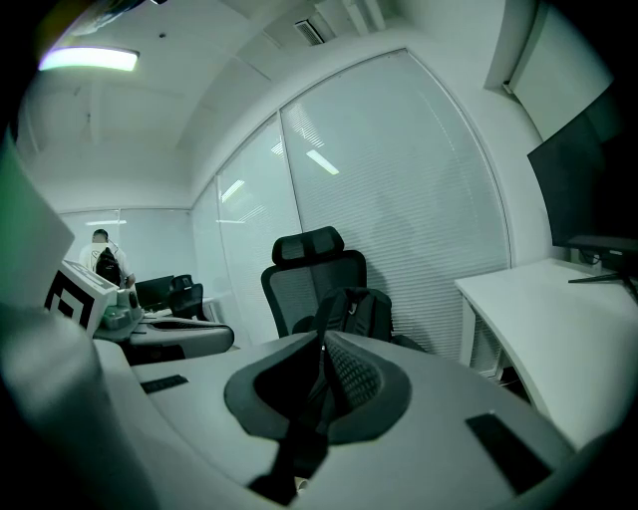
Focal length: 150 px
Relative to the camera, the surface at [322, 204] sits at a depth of 96.0 centimetres.
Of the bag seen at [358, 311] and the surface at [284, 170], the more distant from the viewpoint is the surface at [284, 170].
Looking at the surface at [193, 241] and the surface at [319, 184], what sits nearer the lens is the surface at [319, 184].
